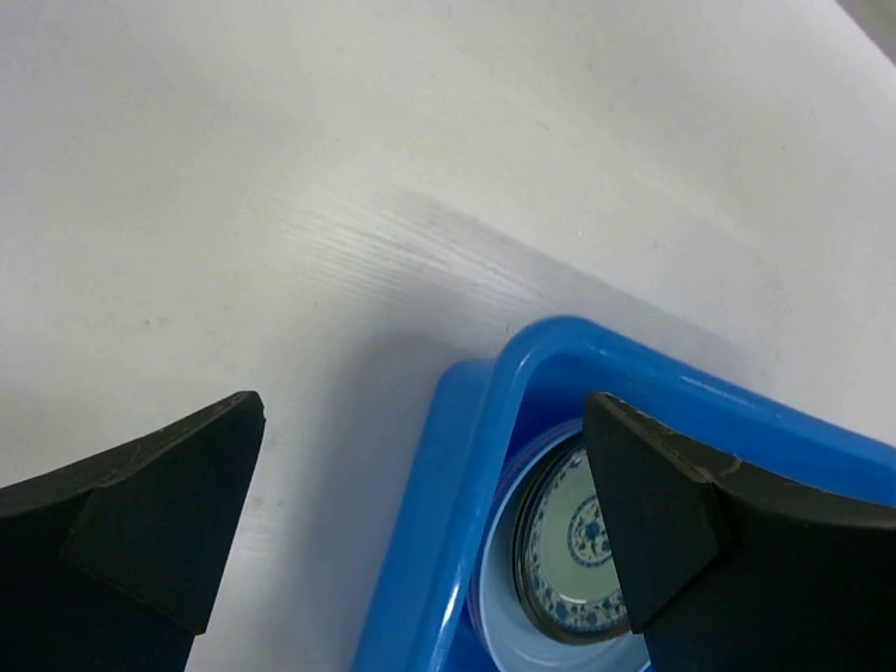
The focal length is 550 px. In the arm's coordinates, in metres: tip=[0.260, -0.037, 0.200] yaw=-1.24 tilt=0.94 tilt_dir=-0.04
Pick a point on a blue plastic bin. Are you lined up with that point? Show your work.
Blue plastic bin: at (493, 405)
Going straight down, the gripper lands at: (298, 360)
Error right in the picture ~ 0.065 m
Error up in the picture ~ -0.015 m
Picture right, in the arm's axes = (cos(yaw), sin(yaw)) = (cos(-1.24), sin(-1.24)) = (0.325, -0.946)
Picture up, in the arm's axes = (-sin(yaw), cos(yaw)) = (0.946, 0.325)
Move = error right * picture right + error up * picture up = 0.065 * (0.325, -0.946) + (-0.015) * (0.946, 0.325) = (0.007, -0.066) m
Goal = tip + move = (0.260, -0.037) + (0.007, -0.066) = (0.267, -0.103) m
Distance to move = sqrt(0.007**2 + (-0.066)**2) = 0.066 m
Lined up (within 0.02 m)? 0.066 >= 0.02, so no
